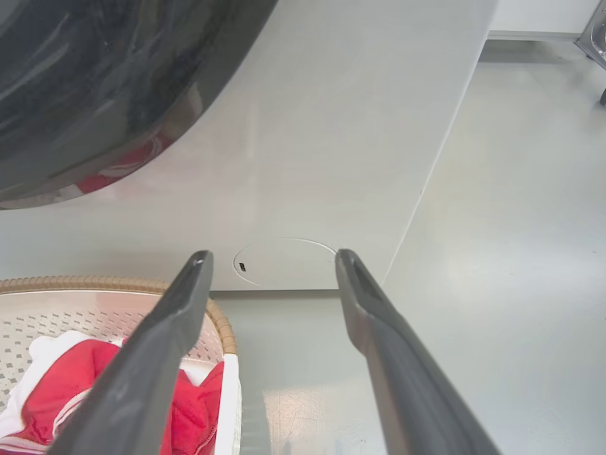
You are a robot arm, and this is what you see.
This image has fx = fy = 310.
need distance the point at (111, 93) to the basket located at (40, 283)
Round it.

8 inches

need distance the point at (11, 344) to the point at (284, 422)
Round it.

11 inches

need distance the point at (517, 253) to the point at (104, 198)
Round it.

19 inches

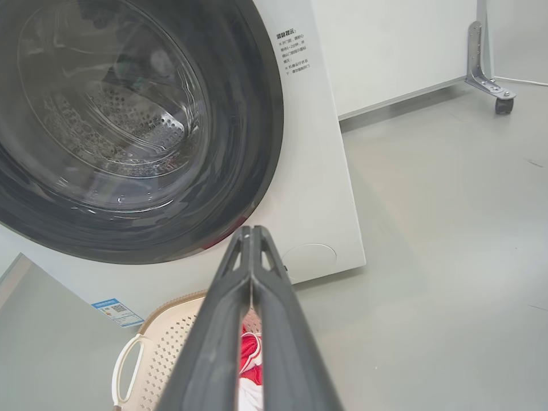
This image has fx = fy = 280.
need distance the point at (249, 171) to the basket located at (162, 342)
Round it.

14 inches

need distance the point at (250, 189) to the point at (371, 318)
Round it.

13 inches

need distance the point at (359, 291) to the point at (133, 69)
Round it.

21 inches

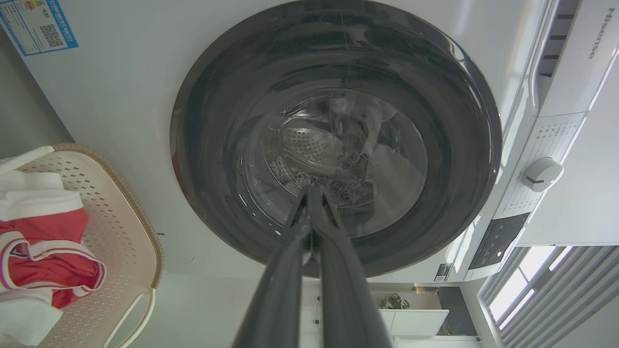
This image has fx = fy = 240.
need distance the point at (359, 196) to the point at (566, 329)
Round it.

98 inches

need distance the point at (209, 21) to the point at (48, 185)
Round it.

13 inches

need distance the point at (196, 150) to the point at (340, 120)
Round it.

9 inches

